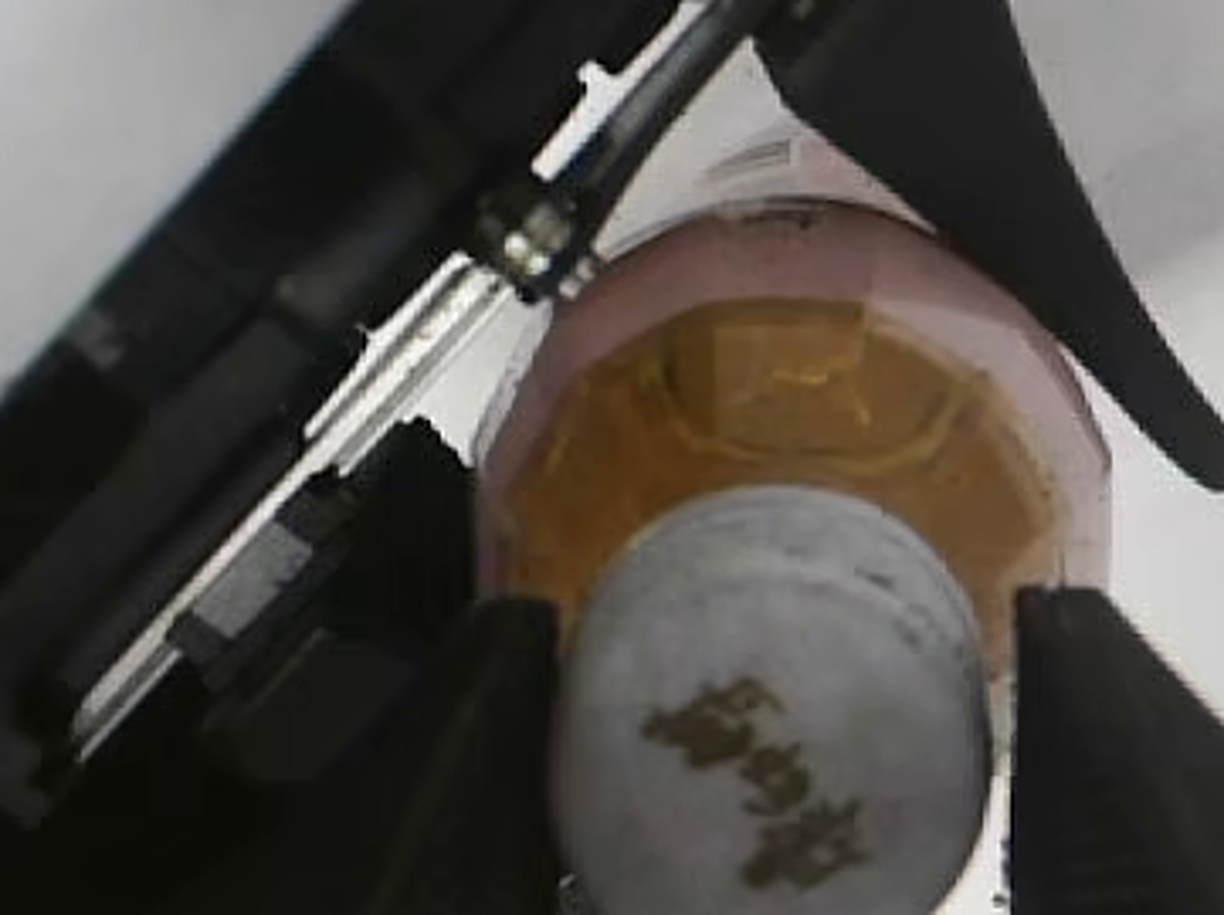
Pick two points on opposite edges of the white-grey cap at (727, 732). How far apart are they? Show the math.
Real span ≈ 2.8 cm
Edges: (557, 732), (988, 732)
Apparent span = 988 - 557 = 431 px
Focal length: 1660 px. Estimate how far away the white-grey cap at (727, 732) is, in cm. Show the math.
Distance = focal length × real span / apparent span = 1660 × 2.8 / 431 = 10.8 cm
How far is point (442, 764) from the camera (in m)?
0.09
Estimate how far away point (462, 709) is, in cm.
9.8
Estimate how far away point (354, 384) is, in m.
0.17
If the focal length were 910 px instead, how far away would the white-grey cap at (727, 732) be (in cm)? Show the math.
Distance = focal length × real span / apparent span = 910 × 2.8 / 431 = 5.9 cm
